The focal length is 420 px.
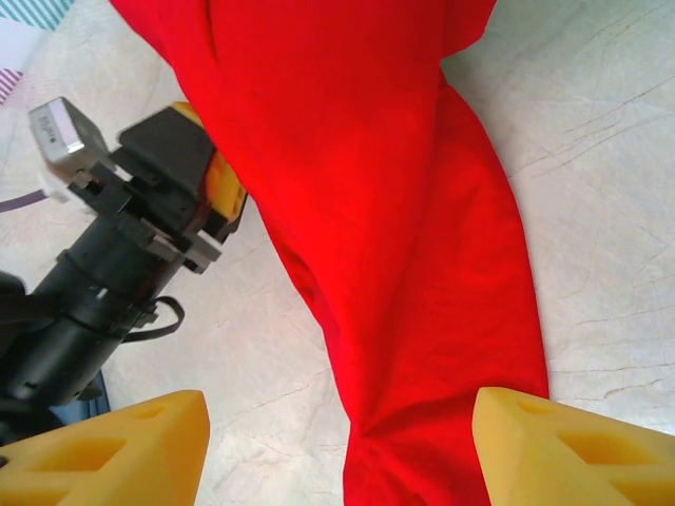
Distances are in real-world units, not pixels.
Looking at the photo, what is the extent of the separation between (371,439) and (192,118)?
0.229 metres

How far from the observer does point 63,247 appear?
1.728ft

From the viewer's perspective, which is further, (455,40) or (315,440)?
(315,440)

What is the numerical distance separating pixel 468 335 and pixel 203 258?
0.170 metres

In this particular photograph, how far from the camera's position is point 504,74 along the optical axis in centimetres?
22.3

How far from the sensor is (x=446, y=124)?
22.6 cm

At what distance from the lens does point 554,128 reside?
214mm

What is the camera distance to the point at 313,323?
32.0cm

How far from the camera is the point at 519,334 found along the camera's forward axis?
0.765ft

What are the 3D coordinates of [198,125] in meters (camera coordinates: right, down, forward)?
(-0.077, -0.074, 0.239)

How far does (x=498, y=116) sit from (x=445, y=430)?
187 millimetres

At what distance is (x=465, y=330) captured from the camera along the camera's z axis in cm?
24.4

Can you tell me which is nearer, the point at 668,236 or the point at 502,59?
the point at 668,236

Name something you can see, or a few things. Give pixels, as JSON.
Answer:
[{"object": "red t-shirt", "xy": [401, 211]}]

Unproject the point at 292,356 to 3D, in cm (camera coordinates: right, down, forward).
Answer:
(-3.3, 8.4, 33.8)

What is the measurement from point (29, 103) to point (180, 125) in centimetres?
43.1

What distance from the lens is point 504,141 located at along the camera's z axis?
0.747 ft

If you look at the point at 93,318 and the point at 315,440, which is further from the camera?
the point at 315,440
